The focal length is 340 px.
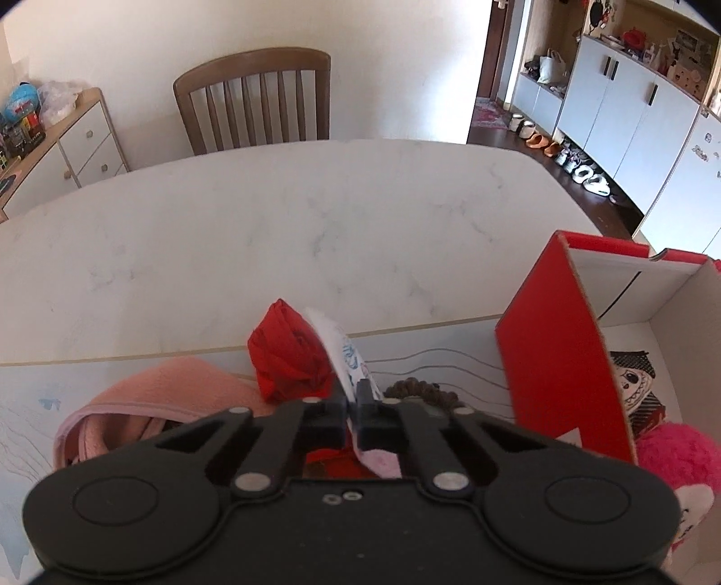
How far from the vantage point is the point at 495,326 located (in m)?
0.247

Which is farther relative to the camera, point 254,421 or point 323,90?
point 323,90

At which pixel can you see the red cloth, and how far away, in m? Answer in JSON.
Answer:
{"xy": [288, 355], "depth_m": 0.182}

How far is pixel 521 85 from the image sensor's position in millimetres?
2101

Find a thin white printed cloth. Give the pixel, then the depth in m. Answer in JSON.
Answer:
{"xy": [340, 351], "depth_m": 0.140}

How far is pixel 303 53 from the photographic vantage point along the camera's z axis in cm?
70.4

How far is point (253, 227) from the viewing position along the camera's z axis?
30.4cm

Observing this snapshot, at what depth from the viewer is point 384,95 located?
0.953 metres

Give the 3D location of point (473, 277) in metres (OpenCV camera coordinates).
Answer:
(0.102, -0.024, 0.275)

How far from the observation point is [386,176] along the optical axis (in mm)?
354

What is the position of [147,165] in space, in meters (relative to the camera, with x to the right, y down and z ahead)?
(-0.745, -0.502, 0.964)

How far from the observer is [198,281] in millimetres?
266

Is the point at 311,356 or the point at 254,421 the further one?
the point at 311,356

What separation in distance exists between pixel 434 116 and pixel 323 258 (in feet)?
3.381

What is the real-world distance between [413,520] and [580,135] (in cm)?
253.4

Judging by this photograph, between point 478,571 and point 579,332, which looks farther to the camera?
point 579,332

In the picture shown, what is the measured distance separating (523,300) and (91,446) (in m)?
0.278

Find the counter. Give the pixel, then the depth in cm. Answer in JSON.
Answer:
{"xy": [270, 224], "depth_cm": 30.6}

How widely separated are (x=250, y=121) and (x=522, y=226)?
895 millimetres

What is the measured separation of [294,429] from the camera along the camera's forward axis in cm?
8.2
